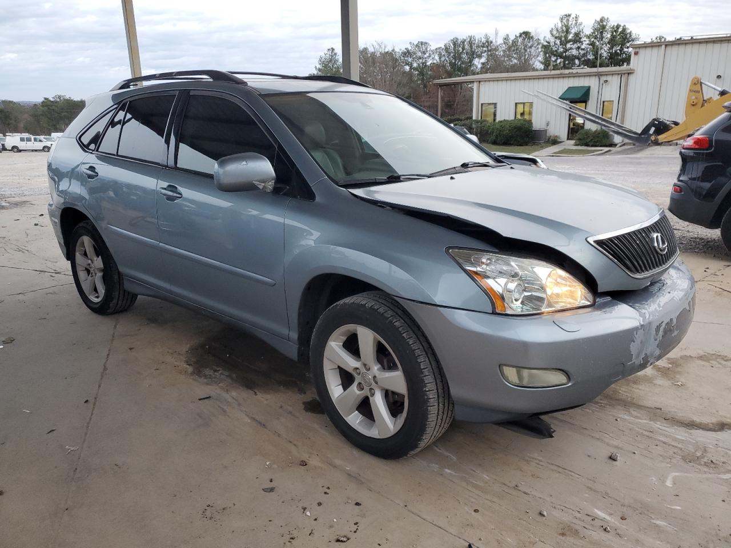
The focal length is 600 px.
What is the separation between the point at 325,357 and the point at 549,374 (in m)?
1.03

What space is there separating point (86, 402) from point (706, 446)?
3164mm

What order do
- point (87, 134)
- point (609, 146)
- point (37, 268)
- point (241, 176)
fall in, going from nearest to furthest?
point (241, 176)
point (87, 134)
point (37, 268)
point (609, 146)

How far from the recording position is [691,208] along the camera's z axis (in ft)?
19.7

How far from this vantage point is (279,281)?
294 cm

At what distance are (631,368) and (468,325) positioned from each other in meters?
0.71

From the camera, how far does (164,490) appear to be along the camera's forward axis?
255 cm

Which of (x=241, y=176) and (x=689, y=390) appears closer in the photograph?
(x=241, y=176)

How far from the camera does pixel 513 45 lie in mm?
62375

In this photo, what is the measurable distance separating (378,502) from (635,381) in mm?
1794

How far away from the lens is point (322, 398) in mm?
2908

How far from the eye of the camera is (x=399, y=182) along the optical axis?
2.97 meters

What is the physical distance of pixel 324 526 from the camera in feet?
7.59

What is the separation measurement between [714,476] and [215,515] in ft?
6.82

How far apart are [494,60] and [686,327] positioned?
203 ft

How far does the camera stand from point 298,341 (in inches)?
118

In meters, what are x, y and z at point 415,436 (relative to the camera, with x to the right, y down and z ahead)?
(0.21, 0.68, 2.51)

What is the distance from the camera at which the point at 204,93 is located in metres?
3.45

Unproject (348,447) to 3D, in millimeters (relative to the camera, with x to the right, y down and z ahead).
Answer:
(-82, 817, 2840)

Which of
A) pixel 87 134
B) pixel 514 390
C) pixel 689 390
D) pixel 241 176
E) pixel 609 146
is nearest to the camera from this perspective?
pixel 514 390

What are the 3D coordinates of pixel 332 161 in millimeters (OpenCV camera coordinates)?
(-165, -555, 2980)

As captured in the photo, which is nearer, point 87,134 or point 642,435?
point 642,435
